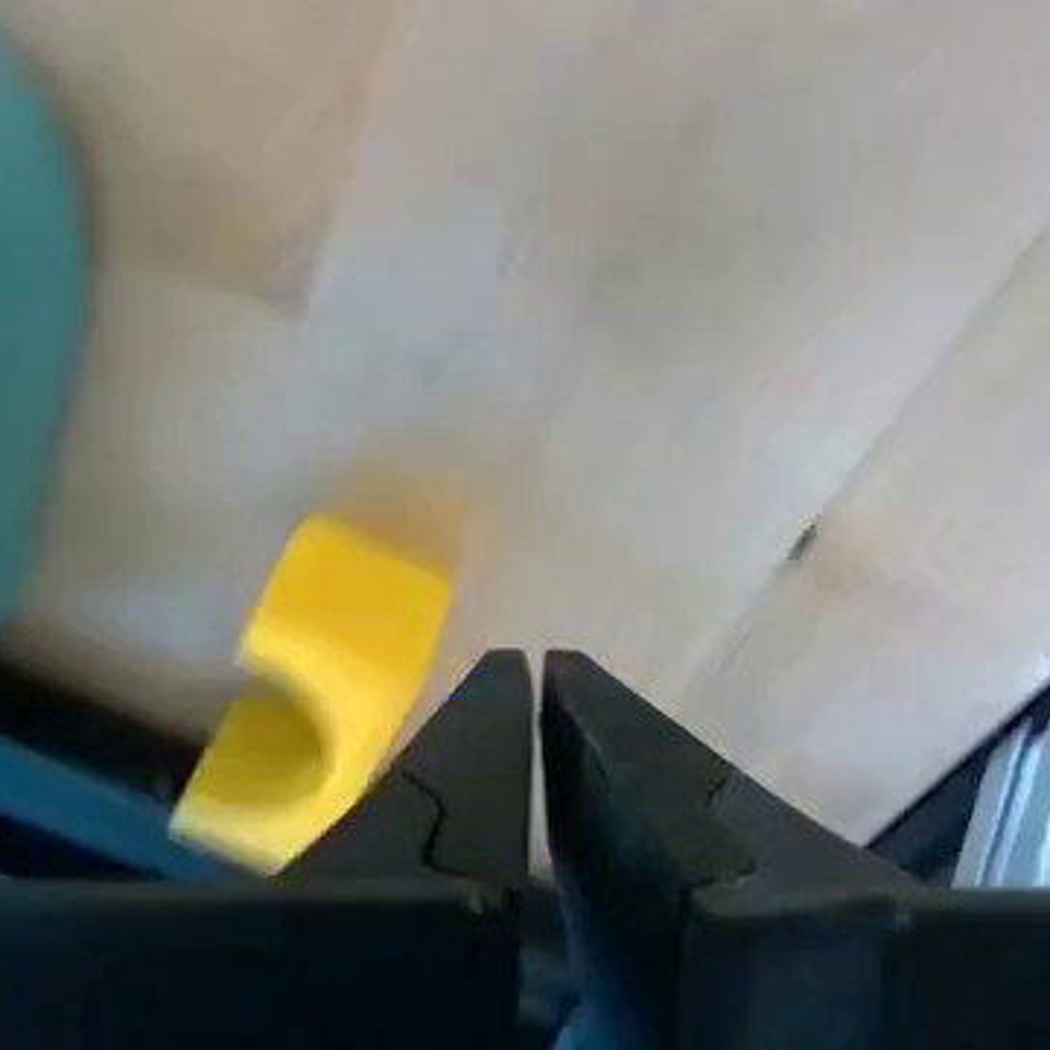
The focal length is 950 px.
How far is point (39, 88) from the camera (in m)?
0.137
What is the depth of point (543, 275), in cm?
14.1
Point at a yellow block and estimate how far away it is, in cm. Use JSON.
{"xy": [348, 616], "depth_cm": 16.7}
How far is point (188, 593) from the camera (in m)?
0.191
